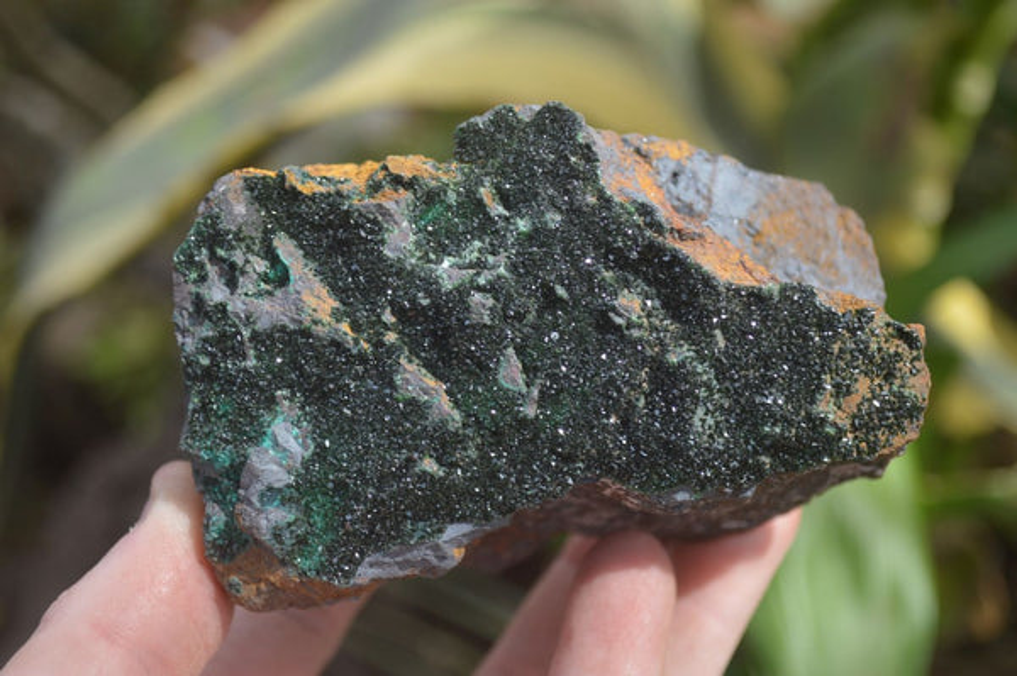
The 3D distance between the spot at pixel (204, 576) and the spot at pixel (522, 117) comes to three inches.
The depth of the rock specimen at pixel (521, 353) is eight inches.
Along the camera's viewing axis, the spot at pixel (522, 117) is eight inches out.
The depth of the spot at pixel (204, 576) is eight inches.
